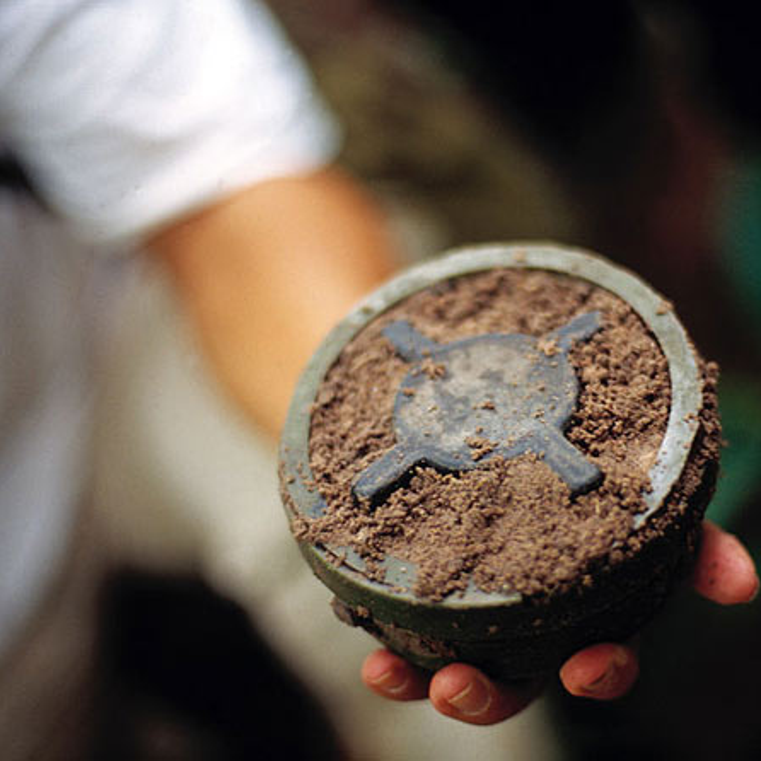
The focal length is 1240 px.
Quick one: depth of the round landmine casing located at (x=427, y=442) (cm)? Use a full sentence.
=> From the lens, the round landmine casing located at (x=427, y=442) is about 33.7 cm away.
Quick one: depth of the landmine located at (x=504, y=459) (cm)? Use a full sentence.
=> From the lens, the landmine located at (x=504, y=459) is about 33.1 cm away.
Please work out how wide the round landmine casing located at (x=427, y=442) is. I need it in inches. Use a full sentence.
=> The real-world width of the round landmine casing located at (x=427, y=442) is close to 4.7 in.
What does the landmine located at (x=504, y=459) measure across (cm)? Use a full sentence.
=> A gripper closing on the landmine located at (x=504, y=459) needs an opening of about 11.8 cm.
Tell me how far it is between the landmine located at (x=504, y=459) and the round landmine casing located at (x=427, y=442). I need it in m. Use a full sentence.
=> Taking depth into account, the landmine located at (x=504, y=459) and the round landmine casing located at (x=427, y=442) are 0.022 m apart.
